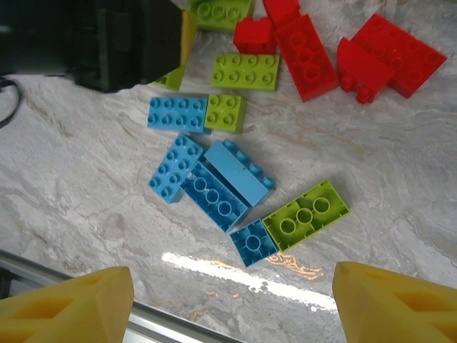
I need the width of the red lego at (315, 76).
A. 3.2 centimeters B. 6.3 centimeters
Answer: A
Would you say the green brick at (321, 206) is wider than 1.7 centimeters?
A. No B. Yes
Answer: B
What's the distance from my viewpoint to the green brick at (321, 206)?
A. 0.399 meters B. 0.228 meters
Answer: B
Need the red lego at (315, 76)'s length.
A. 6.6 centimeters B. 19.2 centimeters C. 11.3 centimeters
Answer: A
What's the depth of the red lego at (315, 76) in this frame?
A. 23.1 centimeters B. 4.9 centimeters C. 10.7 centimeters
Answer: A
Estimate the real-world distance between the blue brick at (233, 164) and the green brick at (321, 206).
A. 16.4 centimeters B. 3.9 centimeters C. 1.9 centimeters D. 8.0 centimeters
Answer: D
